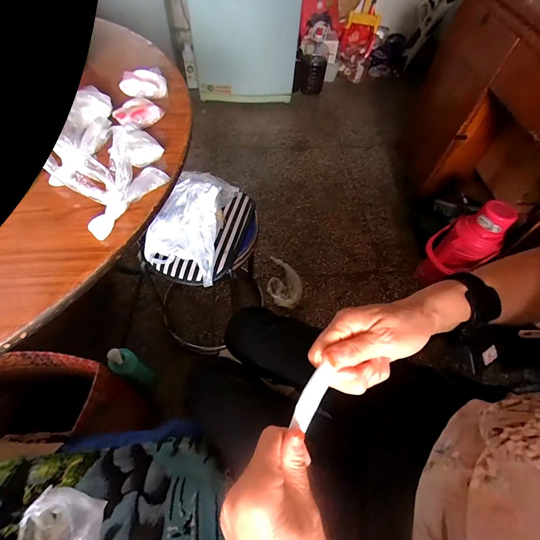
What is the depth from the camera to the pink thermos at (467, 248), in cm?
109.1
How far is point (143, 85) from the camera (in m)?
0.473
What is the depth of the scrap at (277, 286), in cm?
121.0
